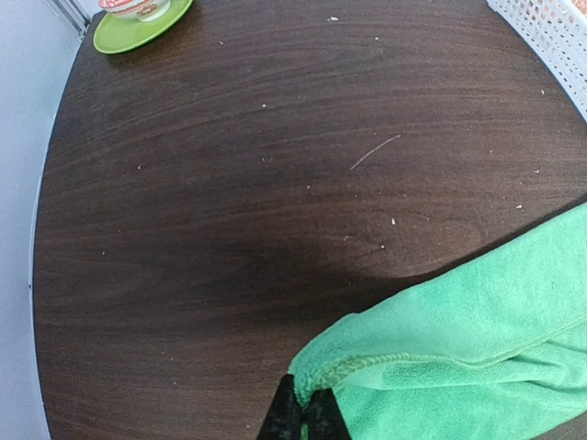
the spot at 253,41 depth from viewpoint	11.3 inches.
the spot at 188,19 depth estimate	12.2 inches.
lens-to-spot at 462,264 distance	8.6 inches.
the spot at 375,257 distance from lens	8.9 inches.
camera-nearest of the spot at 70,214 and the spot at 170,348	The spot at 170,348.
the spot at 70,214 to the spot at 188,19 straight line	10.7 inches.
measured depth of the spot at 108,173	10.3 inches.
